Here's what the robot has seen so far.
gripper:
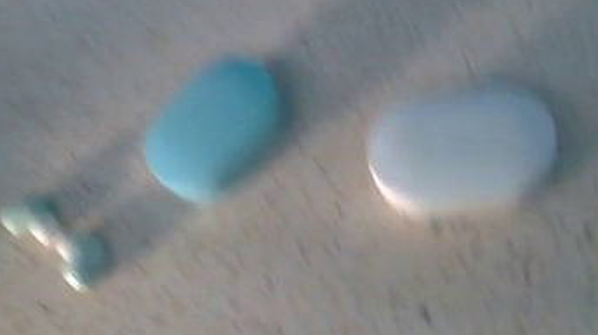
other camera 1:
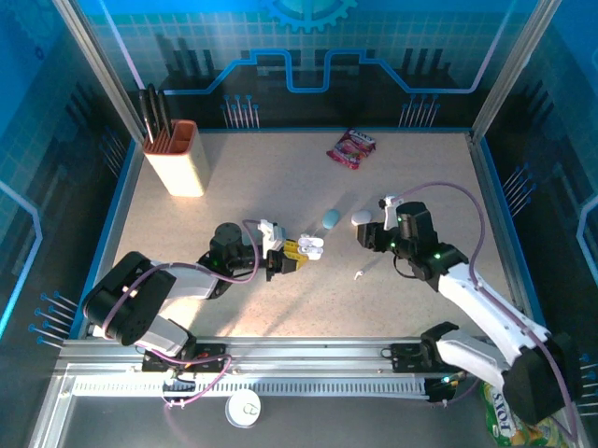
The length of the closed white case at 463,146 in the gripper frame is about 2.3 inches.
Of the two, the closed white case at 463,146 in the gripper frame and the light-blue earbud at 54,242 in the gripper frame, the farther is the light-blue earbud.
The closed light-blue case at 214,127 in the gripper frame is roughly 2.3 inches across.
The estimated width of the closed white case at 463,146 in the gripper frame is 1.6 inches.
